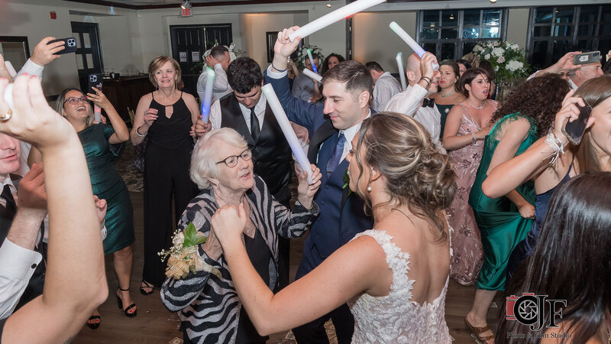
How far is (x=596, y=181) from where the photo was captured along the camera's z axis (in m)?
1.02

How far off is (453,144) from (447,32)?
9075 millimetres

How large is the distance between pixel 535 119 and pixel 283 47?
1430mm

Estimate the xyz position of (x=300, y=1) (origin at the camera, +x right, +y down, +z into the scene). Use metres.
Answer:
(-0.13, -4.49, 11.30)

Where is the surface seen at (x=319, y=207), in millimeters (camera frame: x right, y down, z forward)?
(72, 180, 2172)

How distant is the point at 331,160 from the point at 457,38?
10.5 metres

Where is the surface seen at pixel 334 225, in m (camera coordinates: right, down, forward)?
(0.14, 0.27, 2.15)

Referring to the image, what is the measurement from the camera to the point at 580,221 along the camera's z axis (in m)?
1.00

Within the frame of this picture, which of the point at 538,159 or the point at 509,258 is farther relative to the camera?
the point at 509,258

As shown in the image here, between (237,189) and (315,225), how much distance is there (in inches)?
19.6

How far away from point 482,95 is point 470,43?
872cm

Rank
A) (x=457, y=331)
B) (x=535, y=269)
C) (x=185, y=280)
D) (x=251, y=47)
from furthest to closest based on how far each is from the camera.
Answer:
1. (x=251, y=47)
2. (x=457, y=331)
3. (x=185, y=280)
4. (x=535, y=269)

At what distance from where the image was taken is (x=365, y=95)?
2197 mm

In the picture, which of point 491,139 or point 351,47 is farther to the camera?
point 351,47

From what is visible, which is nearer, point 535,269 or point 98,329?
point 535,269

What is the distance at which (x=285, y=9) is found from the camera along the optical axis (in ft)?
37.7

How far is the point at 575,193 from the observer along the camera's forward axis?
1.02m

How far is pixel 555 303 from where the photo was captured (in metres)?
1.02

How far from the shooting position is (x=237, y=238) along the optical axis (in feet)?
4.25

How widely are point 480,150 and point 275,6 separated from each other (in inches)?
368

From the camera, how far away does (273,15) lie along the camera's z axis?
13.9 meters

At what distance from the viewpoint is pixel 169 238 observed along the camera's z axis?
11.3 feet

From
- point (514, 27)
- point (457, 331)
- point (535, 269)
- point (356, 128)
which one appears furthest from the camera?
point (514, 27)
